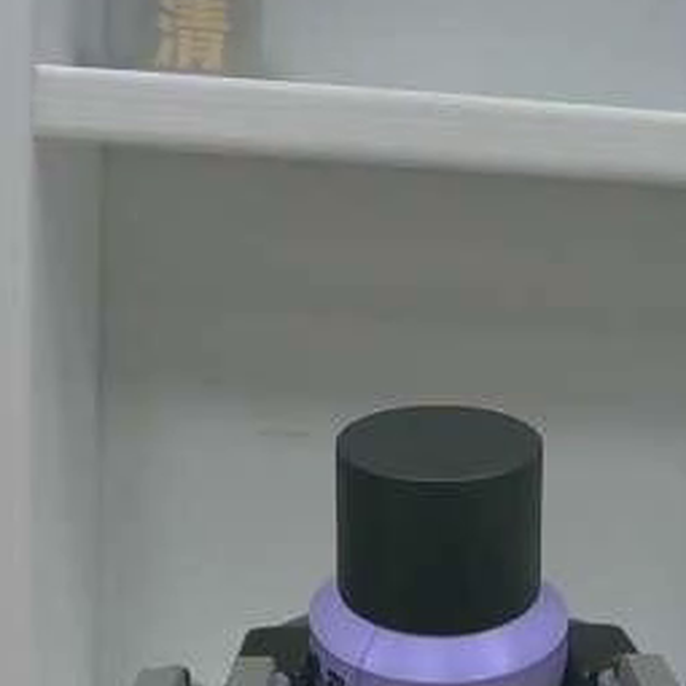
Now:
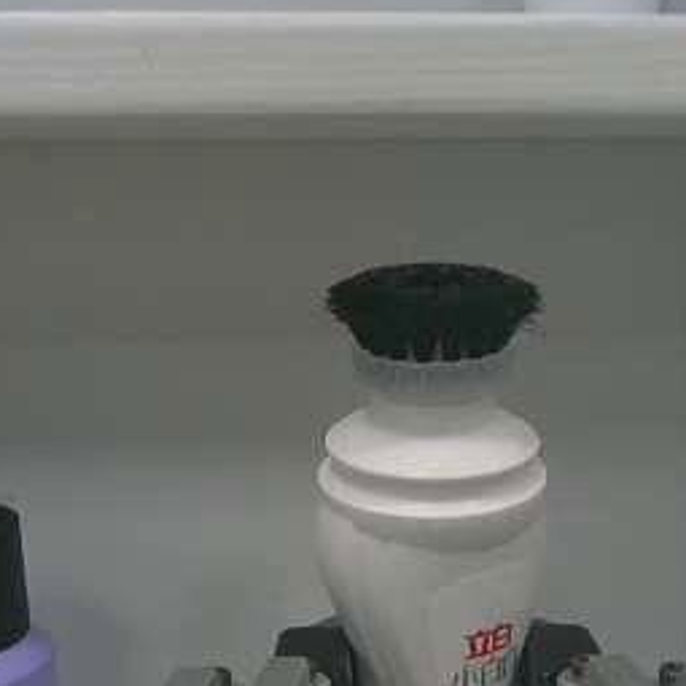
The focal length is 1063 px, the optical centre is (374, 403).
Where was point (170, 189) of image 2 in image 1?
[453, 207]
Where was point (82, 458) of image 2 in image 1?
[362, 408]
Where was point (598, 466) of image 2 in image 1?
out of view
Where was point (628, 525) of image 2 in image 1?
out of view
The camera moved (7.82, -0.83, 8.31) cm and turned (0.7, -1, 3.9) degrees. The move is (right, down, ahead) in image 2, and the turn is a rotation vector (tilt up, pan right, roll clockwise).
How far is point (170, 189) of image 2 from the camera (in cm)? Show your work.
In image 1: (453, 207)
Lens distortion: small
Without the rotation = (453, 207) rotated by (-0.7, 1, -3.9) degrees = (458, 215)
Shift in x = 458 - 170 = 288 px
Pixels from centre = 458 - 374 = 84 px
Depth = (focal length · move right - pixels from centre · move ahead) / shift = (1063 · 7.82 - 84 · 8.31) / 288 = (8312.66 - 698.04) / 288 = 7614.62 / 288 = 26.4 cm
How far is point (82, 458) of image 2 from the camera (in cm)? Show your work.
In image 1: (362, 408)
Lens distortion: small
Without the rotation = (362, 408) rotated by (-0.7, 1, -3.9) degrees = (381, 421)
Shift in x = 381 - 82 = 299 px
Pixels from centre = 381 - 374 = 7 px
Depth = (focal length · move right - pixels from centre · move ahead) / shift = (1063 · 7.82 - 7 · 8.31) / 299 = (8312.66 - 58.17) / 299 = 8254.49 / 299 = 27.6 cm
